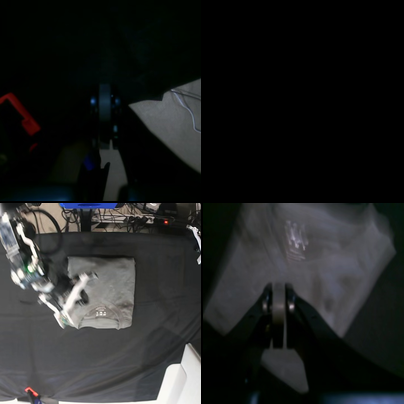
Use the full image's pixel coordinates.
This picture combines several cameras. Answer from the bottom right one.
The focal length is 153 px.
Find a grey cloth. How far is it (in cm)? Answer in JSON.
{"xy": [303, 267], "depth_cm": 21.3}
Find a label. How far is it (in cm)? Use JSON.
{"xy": [295, 241], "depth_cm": 21.9}
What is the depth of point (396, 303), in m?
0.190
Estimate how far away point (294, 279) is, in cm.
21.3
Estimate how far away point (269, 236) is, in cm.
23.6
